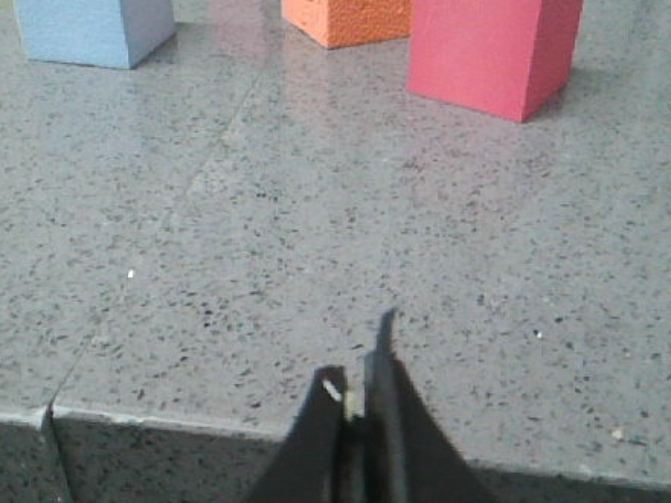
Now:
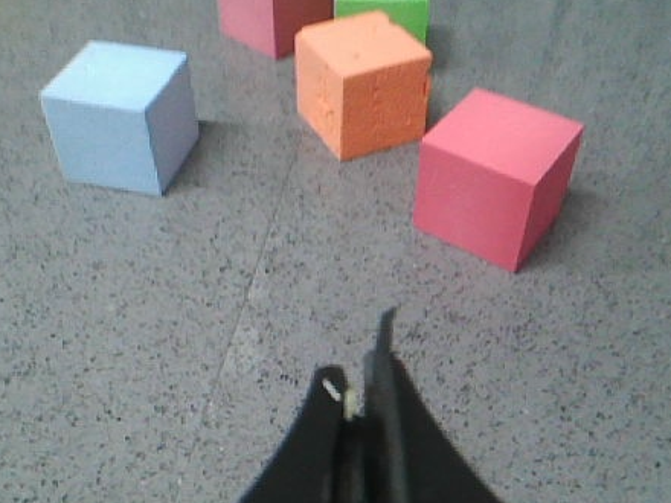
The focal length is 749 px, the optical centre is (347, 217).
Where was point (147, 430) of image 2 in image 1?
[96, 235]
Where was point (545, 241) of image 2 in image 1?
[553, 100]
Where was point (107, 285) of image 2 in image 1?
[62, 128]
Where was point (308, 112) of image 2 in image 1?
[293, 10]
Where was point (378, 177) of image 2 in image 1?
[369, 59]
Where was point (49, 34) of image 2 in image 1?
out of view
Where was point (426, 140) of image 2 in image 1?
out of view
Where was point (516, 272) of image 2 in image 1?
[523, 121]
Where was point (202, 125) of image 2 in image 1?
[179, 25]
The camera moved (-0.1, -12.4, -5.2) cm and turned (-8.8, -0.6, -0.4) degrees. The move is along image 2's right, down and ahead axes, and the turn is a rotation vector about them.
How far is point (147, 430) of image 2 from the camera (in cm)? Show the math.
Match in image 1: (96, 235)
Lens distortion: small
With the camera's turn undone = (96, 235) rotated by (8.8, 0.6, 0.4) degrees = (103, 118)
Parallax in y = 118 − 430 = -312 px
Pixels from centre = 118 − 217 = -99 px
Depth = (focal length × move down − pixels from centre × move ahead) ÷ parallax = (749 × (-12.4) − (-99) × (-5.2)) ÷ (-312) = (-9287.6 − 514.8) ÷ (-312) = -9802.4 ÷ (-312) = 31.4 cm
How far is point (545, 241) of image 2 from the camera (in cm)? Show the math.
Match in image 1: (553, 100)
Lens distortion: small
With the camera's turn undone = (553, 100) rotated by (8.8, 0.6, 0.4) degrees = (571, -21)
Parallax in y = -21 − 241 = -262 px
Pixels from centre = -21 − 217 = -238 px
Depth = (focal length × move down − pixels from centre × move ahead) ÷ parallax = (749 × (-12.4) − (-238) × (-5.2)) ÷ (-262) = (-9287.6 − 1237.6) ÷ (-262) = -10525.2 ÷ (-262) = 40.2 cm
